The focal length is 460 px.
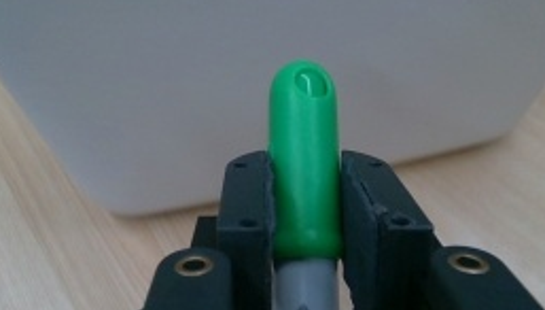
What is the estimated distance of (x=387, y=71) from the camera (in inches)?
7.04

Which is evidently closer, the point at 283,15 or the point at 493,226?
the point at 283,15

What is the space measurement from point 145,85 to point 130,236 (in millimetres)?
101

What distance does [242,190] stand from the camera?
0.09 metres

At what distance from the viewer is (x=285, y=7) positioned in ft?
0.47

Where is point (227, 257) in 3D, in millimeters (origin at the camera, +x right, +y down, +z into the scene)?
(-7, 16, 71)

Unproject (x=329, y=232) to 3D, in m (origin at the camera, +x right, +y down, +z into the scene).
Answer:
(0.012, 0.016, 0.093)

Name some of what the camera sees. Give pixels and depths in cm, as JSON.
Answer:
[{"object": "green-capped grey marker", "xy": [304, 158], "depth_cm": 10.0}]

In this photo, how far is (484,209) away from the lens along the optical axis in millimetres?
234

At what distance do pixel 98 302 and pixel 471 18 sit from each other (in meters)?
0.20

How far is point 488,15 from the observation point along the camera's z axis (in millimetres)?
169

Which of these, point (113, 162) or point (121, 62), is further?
point (113, 162)

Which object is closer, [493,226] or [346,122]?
[346,122]

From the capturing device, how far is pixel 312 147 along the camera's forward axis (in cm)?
10.2

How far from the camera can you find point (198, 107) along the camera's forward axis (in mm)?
170

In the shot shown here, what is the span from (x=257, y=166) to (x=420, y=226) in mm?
37

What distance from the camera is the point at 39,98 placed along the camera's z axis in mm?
154

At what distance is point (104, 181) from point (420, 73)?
0.458 feet
